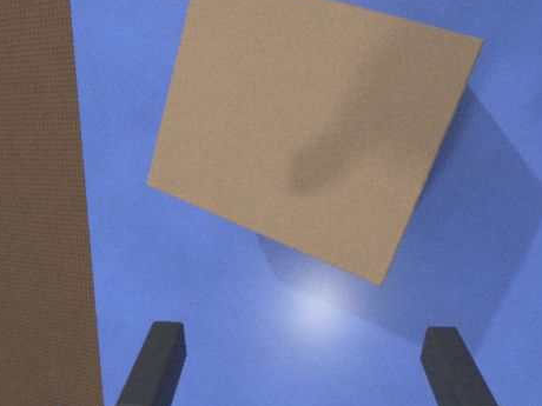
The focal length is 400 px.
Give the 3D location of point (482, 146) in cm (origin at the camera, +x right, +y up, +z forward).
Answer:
(11.6, 3.1, 21.3)

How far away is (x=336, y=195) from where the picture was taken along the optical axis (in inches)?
6.31

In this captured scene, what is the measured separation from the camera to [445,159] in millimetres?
220

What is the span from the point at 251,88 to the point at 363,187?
62 mm

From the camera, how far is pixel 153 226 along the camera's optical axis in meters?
0.30

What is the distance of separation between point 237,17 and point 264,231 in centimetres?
9.0

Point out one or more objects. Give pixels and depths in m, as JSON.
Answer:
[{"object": "box", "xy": [309, 120], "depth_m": 0.160}]

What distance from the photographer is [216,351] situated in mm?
295

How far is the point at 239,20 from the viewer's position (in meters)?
0.16

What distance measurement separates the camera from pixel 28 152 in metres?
1.33

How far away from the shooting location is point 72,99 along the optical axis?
1233 millimetres

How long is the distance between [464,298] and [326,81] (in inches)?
6.16

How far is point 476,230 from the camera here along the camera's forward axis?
0.722 ft

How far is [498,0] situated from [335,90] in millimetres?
120

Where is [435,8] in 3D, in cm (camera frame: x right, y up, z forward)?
(8.9, 10.6, 21.1)
